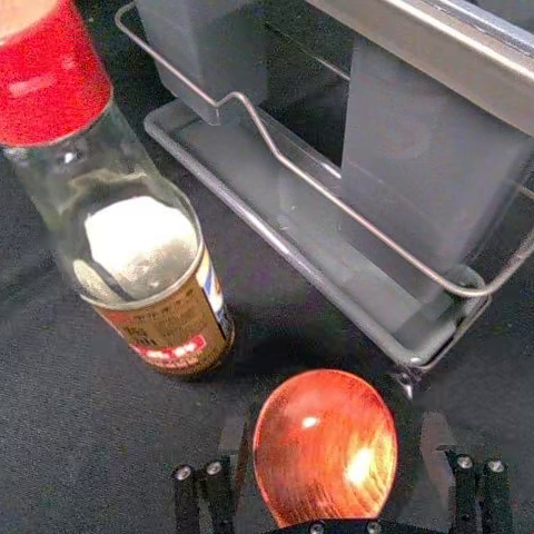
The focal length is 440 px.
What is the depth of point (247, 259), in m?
0.252
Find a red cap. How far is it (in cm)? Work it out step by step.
Pixel: (35, 86)
Opposite edges: (9, 35), (52, 140)
Apparent span = sqrt((52 - 9)**2 + (140 - 35)**2) = 113 px
Real span ~ 2.1 cm
Depth = focal length * real span / apparent span = 440 * 2.1 / 113 = 8.2 cm
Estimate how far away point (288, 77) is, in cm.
32.9
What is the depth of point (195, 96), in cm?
23.2
